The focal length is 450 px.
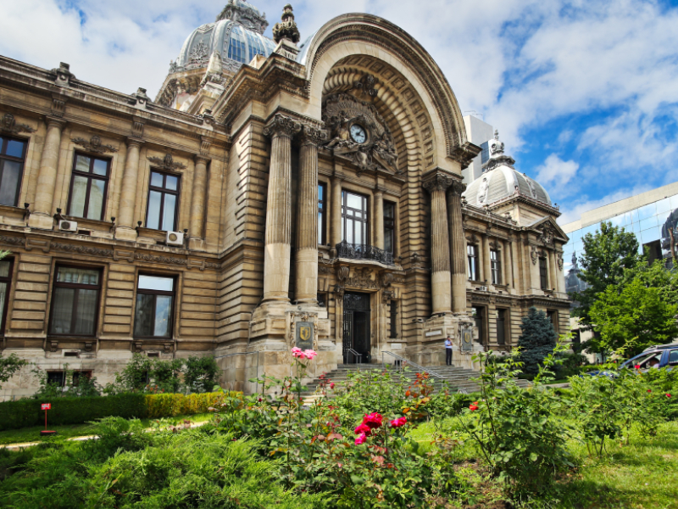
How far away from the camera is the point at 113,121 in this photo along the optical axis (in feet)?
67.1

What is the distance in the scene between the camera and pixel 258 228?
66.0 feet

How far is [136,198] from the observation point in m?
20.6

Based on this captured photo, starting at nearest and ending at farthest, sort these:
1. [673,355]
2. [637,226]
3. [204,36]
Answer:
[673,355], [204,36], [637,226]

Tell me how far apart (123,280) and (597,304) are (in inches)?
1173

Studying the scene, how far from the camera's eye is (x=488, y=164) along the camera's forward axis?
5344cm

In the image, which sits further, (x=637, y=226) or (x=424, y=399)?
(x=637, y=226)

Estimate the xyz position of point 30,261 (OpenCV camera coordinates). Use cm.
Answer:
(-1222, 28, 1766)

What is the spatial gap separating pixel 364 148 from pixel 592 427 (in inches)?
804

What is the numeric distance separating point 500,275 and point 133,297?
29731mm

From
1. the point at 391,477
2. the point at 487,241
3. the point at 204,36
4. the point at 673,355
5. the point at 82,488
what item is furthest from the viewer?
the point at 204,36

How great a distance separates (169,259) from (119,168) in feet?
15.5

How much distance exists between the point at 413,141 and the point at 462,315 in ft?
35.6

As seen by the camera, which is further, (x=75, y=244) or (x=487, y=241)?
(x=487, y=241)

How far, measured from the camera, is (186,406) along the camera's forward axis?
568 inches

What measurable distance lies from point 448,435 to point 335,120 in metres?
21.1

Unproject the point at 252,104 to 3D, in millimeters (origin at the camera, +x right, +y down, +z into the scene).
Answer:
(-4071, -7007, 21156)

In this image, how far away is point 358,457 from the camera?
4.73m

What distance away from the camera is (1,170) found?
1814 centimetres

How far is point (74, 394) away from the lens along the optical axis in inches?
567

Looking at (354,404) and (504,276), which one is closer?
(354,404)

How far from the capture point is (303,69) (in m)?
20.9

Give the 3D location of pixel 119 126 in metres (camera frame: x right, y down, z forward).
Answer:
(-10.09, -5.85, 20.57)
